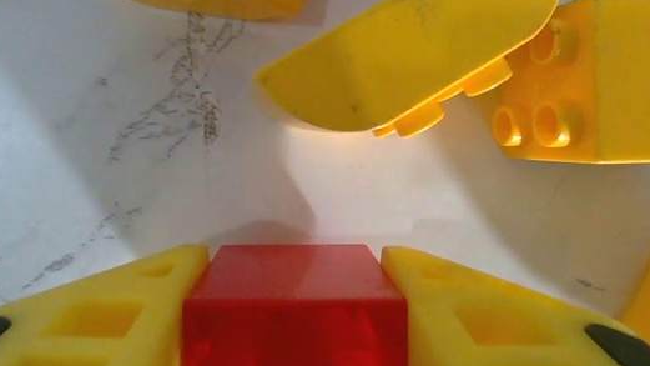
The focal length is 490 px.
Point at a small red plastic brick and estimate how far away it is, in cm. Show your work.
Pixel: (295, 357)
Edges: (182, 331), (407, 331)
Size in the image = 407 − 182 = 225 px
Physical size ≈ 3.2 cm
Depth = focal length × physical size / size in the image = 490 × 3.2 / 225 = 7.0 cm
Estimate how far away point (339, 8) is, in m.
0.116
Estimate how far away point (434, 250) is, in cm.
11.6
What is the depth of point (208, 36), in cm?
11.2
